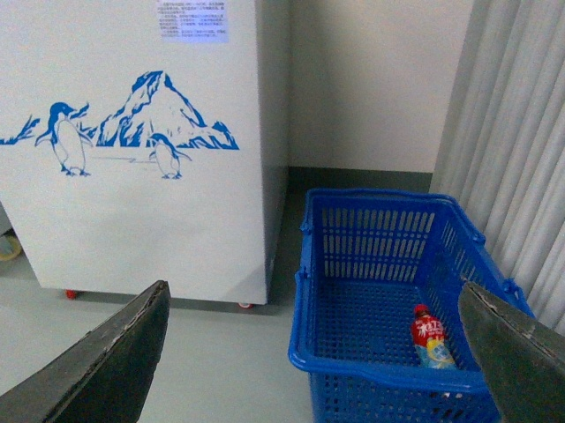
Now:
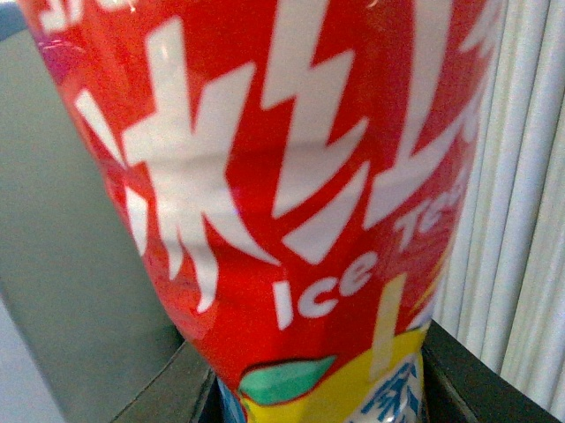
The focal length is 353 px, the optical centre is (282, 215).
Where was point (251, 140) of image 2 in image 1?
out of view
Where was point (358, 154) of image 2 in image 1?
out of view
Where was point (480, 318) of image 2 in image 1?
out of view
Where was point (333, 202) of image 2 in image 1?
out of view
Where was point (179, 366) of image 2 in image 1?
on the gripper
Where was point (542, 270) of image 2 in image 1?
out of view
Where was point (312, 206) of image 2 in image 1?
out of view
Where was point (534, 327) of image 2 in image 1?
out of view
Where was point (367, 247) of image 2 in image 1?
out of view
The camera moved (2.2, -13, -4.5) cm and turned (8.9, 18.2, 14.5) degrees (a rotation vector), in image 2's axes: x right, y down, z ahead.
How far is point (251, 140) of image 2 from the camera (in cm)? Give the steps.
Match in image 1: out of view, so can't triangulate
Estimated depth ≈ 4.6 cm
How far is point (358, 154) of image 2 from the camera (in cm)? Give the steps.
Match in image 1: out of view, so can't triangulate
Estimated depth ≈ 4.9 cm
